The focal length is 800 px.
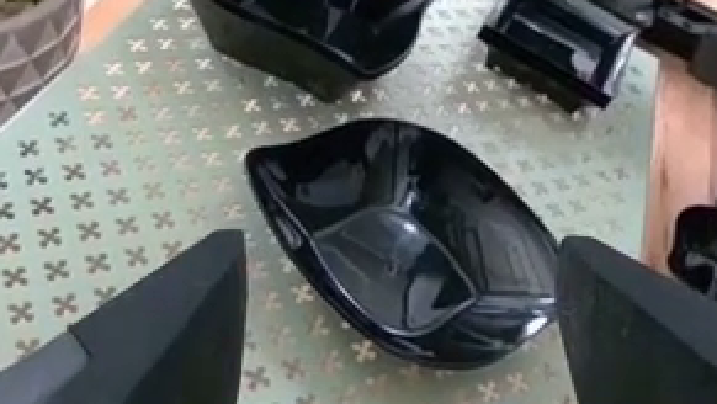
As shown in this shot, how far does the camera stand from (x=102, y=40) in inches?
11.30

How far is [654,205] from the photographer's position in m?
0.556

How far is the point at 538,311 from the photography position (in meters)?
0.237

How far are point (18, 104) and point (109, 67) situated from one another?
0.064 m

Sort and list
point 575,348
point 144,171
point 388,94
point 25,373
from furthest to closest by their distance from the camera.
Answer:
point 388,94 → point 144,171 → point 575,348 → point 25,373

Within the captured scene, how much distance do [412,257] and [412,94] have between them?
10.8 cm

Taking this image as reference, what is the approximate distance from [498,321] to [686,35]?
549mm

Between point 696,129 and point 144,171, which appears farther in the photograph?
point 696,129

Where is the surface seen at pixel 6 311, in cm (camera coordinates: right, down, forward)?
(-9.5, 2.9, 21.4)

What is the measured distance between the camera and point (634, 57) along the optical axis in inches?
15.86

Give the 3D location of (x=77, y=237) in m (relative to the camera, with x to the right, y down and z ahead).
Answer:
(-0.083, 0.010, 0.235)

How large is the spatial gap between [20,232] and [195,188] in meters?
0.056

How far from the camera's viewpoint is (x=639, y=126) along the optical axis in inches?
14.39

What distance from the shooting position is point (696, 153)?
61.4 cm

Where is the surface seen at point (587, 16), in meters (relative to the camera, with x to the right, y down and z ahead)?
(0.109, -0.089, 0.376)

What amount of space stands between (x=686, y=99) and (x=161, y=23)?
19.65 inches

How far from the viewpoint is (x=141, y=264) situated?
0.237 m

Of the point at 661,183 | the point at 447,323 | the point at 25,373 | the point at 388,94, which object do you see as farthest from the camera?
the point at 661,183

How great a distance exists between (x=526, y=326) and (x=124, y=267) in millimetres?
117

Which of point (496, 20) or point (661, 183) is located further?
point (661, 183)

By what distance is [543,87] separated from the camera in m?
0.349

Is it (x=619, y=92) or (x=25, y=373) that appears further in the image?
(x=619, y=92)

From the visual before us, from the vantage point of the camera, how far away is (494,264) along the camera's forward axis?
0.800 ft
